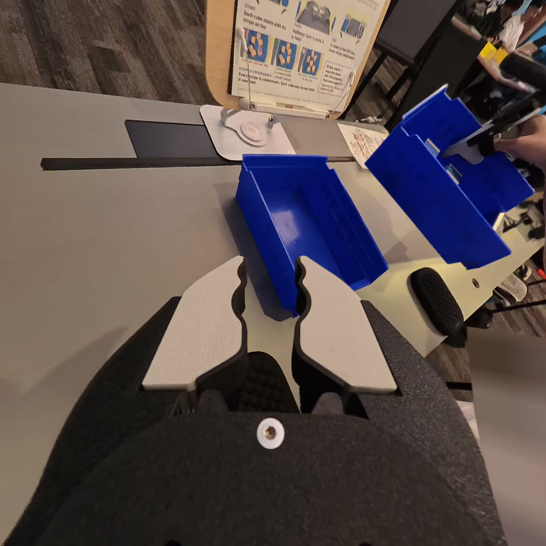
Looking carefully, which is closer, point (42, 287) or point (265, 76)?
point (42, 287)

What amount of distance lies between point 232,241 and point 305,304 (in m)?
0.372

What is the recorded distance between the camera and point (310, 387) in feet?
0.240

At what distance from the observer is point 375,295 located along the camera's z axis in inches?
21.87

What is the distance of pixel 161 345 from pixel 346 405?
5.9 cm

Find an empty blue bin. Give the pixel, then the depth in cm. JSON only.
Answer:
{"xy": [348, 245], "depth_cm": 50.7}

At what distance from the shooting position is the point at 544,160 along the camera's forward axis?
0.392 meters

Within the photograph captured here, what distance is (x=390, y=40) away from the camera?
0.821 m

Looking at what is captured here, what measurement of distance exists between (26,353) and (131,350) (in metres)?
0.329

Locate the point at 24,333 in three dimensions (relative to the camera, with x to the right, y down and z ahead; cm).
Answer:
(-30.2, 7.4, 27.9)

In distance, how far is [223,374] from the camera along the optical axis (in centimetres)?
6.8

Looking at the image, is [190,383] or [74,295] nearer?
[190,383]

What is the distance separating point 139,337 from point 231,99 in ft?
1.483

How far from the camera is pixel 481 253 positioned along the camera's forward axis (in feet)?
1.307

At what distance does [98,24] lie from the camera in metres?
1.493

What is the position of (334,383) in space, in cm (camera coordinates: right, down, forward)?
(1.7, 3.1, 6.5)

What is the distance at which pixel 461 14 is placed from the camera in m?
2.067

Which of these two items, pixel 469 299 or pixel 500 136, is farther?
pixel 469 299
